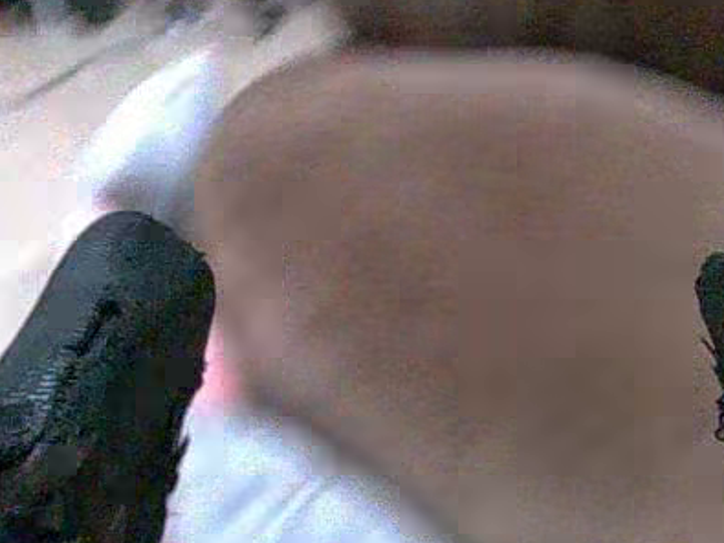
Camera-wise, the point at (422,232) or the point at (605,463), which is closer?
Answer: The nearer one is the point at (605,463).
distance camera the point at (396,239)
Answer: 50.9 cm from the camera.
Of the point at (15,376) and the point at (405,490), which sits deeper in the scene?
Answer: I'd go with the point at (405,490).
